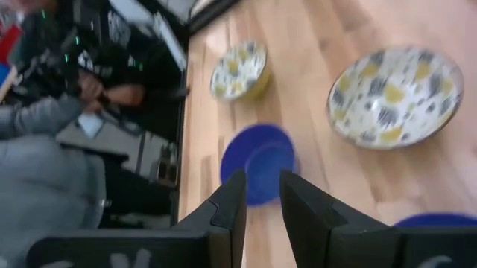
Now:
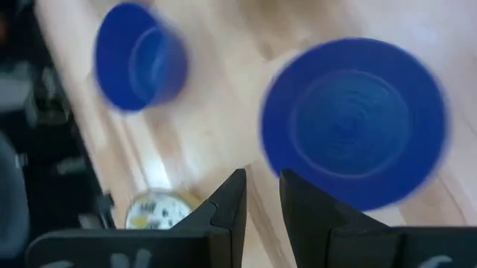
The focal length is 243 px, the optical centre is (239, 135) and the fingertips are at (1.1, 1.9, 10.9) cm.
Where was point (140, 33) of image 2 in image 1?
[263, 145]
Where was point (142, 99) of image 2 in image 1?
[249, 195]
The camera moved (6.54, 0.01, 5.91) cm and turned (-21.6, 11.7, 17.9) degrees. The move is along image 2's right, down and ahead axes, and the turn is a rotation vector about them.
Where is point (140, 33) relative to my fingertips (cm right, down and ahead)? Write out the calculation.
Same point in image 1: (263, 145)
Lens distortion: small
Corrected for the turn = (263, 145) rotated by (21.6, -11.7, -17.9) degrees = (200, 51)
Shift in x = 200 - 140 = 60 px
Pixels from centre = 200 - 239 = -39 px
Depth = (focal length * move right - pixels from centre * move ahead) / shift = (243 * 6.54 - (-39) * 5.91) / 60 = (1589.22 - (-230.49)) / 60 = 1819.71 / 60 = 30.3 cm
Right of the camera = (x - centre x) * depth / focal length = (140 - 239) * 30.3 / 243 = -12.3 cm
Down from the camera = (y - centre y) * depth / focal length = (33 - 135) * 30.3 / 243 = -12.7 cm
From the fingertips = (right, down, depth) - fingertips = (-12.3, -12.7, 30.3) - (1.1, 1.9, 10.9) = (-13.4, -14.6, 19.4) cm
Would closing now pinch that exact spot? no
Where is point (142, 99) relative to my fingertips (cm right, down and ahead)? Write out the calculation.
Same point in image 1: (249, 195)
Lens distortion: small
Corrected for the turn = (249, 195) rotated by (21.6, -11.7, -17.9) degrees = (203, 105)
Shift in x = 203 - 142 = 61 px
Pixels from centre = 203 - 239 = -36 px
Depth = (focal length * move right - pixels from centre * move ahead) / shift = (243 * 6.54 - (-36) * 5.91) / 61 = (1589.22 - (-212.76)) / 61 = 1801.98 / 61 = 29.5 cm
Right of the camera = (x - centre x) * depth / focal length = (142 - 239) * 29.5 / 243 = -11.8 cm
Down from the camera = (y - centre y) * depth / focal length = (99 - 135) * 29.5 / 243 = -4.4 cm
From the fingertips = (right, down, depth) - fingertips = (-11.8, -4.4, 29.5) - (1.1, 1.9, 10.9) = (-12.9, -6.3, 18.6) cm
Would closing now pinch that exact spot? no
